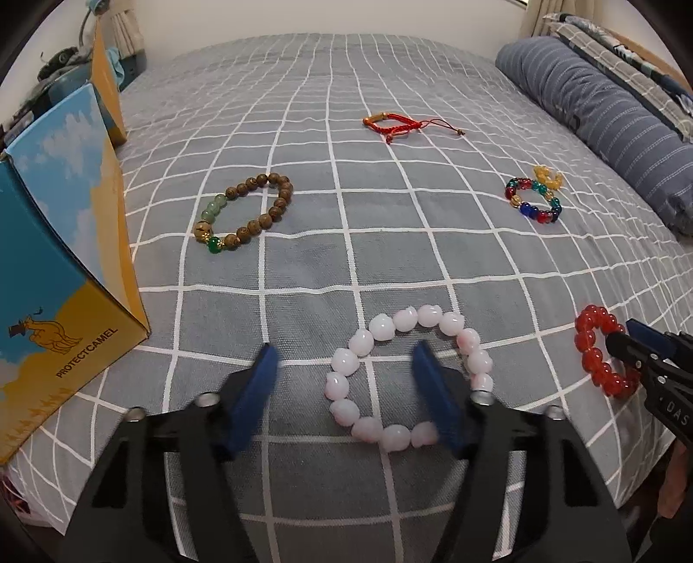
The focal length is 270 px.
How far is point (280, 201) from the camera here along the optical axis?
0.509ft

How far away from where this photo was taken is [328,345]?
0.118 metres

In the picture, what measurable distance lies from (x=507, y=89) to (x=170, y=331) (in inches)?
40.21

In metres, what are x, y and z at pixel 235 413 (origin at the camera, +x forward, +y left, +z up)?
(0.069, 0.033, -0.039)

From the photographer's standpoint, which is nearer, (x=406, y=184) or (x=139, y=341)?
(x=139, y=341)

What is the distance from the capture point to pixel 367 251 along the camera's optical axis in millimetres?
144

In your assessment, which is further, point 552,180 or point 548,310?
point 552,180

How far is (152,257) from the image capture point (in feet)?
0.449

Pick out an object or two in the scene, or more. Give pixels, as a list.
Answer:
- pale pink bead bracelet (407, 377)
- brown wooden bead bracelet (247, 214)

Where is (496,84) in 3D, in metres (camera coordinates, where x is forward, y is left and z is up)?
(0.574, -0.496, 0.651)

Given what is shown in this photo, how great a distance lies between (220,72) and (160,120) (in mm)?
379

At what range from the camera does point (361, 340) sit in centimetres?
11.5

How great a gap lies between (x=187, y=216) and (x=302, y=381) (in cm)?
13.0

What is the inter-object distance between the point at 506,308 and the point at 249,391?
131mm

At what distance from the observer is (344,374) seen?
0.354ft

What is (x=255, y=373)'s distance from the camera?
0.088 m

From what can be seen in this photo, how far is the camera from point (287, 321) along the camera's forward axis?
0.402 ft
